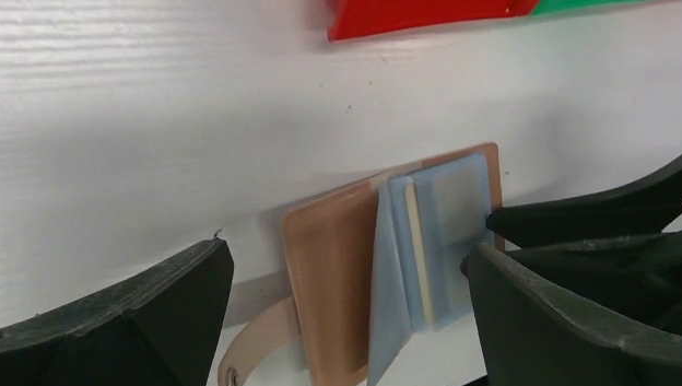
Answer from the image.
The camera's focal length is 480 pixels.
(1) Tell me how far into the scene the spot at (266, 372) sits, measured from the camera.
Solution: Around 24.8 cm.
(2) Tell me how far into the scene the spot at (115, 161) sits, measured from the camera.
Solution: Around 19.9 cm.
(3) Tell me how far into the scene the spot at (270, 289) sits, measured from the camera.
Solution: Around 24.1 cm.
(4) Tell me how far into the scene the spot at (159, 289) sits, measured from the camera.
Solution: Around 10.1 cm.
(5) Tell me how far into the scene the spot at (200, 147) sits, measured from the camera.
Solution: Around 21.4 cm.
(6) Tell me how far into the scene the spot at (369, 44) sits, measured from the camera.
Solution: Around 24.5 cm.
